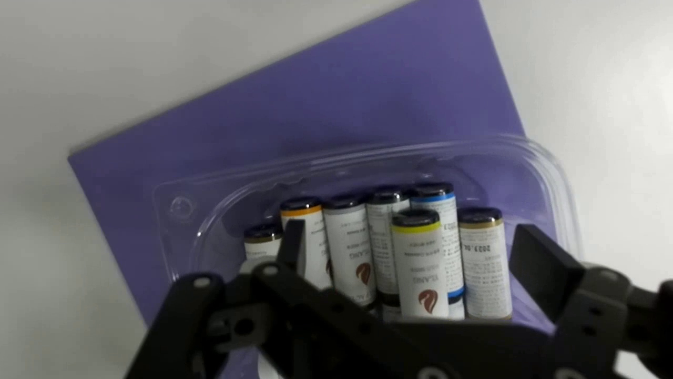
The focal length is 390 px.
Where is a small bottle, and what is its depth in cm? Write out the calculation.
Location: (417, 227)
Opposite edges: (396, 266), (444, 262)
Apparent span = sqrt((444 - 396)^2 + (266 - 262)^2) = 48 px
Actual span ≈ 2.4 cm
Distance = focal length * actual span / apparent span = 390 * 2.4 / 48 = 19.5 cm
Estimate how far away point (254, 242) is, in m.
0.216
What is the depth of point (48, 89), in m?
0.235
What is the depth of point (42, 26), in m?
0.229
